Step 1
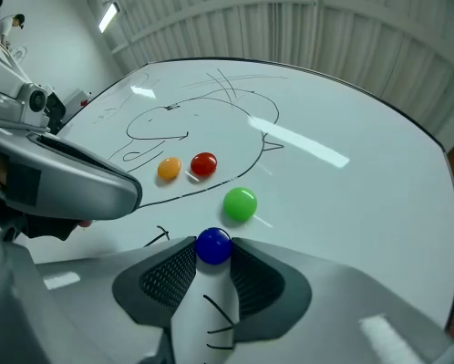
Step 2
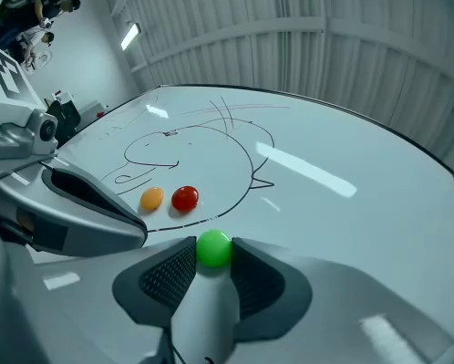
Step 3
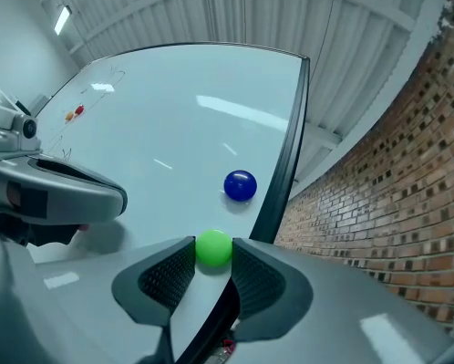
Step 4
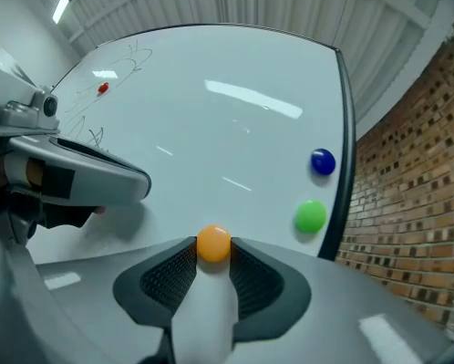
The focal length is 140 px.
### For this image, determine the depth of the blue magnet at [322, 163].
12.1 centimetres

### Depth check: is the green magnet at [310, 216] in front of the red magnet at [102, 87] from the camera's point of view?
yes

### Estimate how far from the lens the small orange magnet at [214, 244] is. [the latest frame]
11.0 centimetres

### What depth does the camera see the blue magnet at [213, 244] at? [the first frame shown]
10.7 centimetres

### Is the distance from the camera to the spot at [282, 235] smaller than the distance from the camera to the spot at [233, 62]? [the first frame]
yes

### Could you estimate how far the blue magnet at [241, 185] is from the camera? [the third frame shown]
11.8 centimetres

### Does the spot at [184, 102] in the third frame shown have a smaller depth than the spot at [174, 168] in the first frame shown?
no

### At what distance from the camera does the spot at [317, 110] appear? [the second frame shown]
24.4 centimetres

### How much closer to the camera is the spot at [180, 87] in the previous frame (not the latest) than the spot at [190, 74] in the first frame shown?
10.6 centimetres

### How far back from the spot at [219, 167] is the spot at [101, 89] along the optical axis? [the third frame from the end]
193.7 centimetres

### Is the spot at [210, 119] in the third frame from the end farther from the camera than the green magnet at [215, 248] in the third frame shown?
yes

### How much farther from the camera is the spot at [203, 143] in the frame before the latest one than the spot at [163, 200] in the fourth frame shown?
2.4 centimetres

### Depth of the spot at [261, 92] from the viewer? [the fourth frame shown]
16.1 centimetres

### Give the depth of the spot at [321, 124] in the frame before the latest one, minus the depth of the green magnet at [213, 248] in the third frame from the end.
134.7 centimetres

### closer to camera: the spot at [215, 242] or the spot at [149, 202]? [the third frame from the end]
the spot at [215, 242]

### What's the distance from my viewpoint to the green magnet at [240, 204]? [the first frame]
11.6 centimetres

